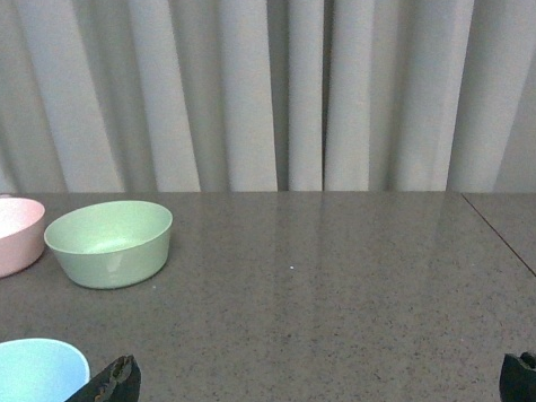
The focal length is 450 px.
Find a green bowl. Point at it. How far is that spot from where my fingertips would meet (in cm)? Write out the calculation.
Where the fingertips would meet: pixel (306, 365), depth ≈ 10.0 cm
Green bowl: pixel (94, 258), depth ≈ 38.4 cm
Ahead = object depth - fingertip depth = 38.4 - 10.0 = 28.4 cm
Right of the fingertips ≈ -16.0 cm
Down from the fingertips ≈ -2.8 cm
Distance = sqrt(ahead^2 + right^2 + down^2) = sqrt(28.4^2 + (-16.0)^2 + (-2.8)^2) = 32.7 cm
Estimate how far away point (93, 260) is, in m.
0.39
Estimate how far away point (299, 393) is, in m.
0.30
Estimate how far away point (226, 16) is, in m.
0.52
